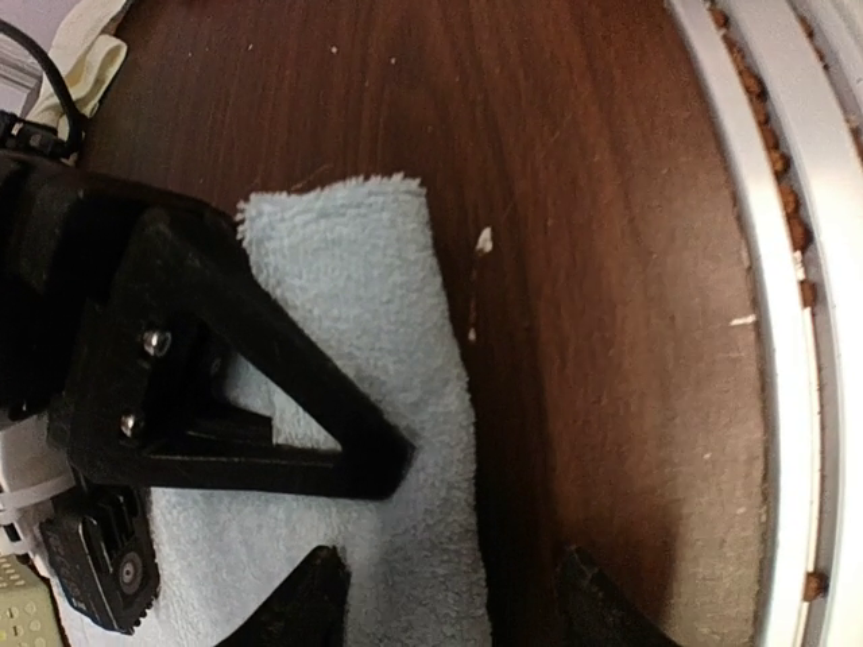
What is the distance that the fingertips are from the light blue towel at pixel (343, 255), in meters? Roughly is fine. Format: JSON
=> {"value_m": 0.07}
